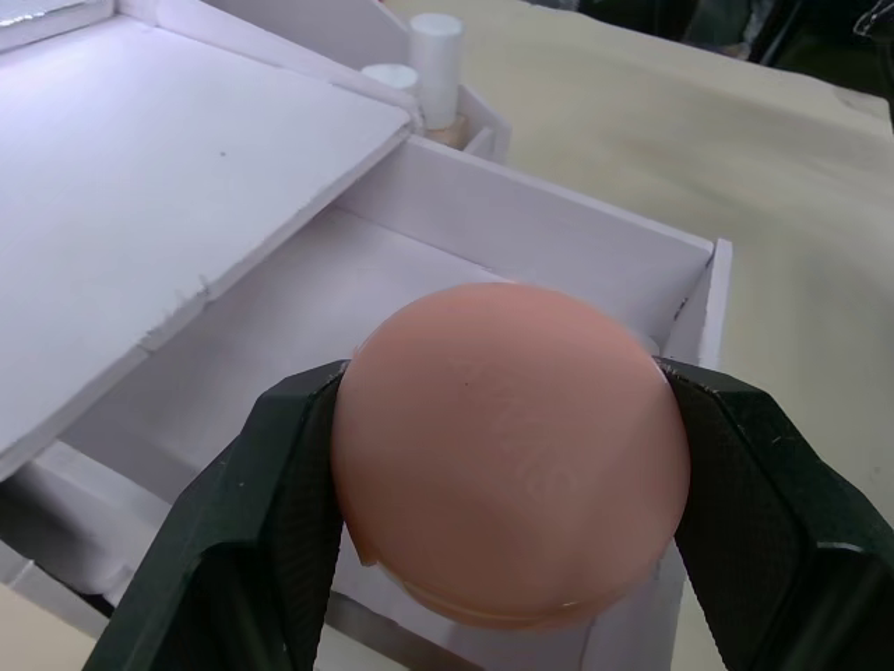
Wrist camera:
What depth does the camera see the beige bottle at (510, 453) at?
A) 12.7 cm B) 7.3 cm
B
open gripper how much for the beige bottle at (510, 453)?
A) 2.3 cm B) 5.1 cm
B
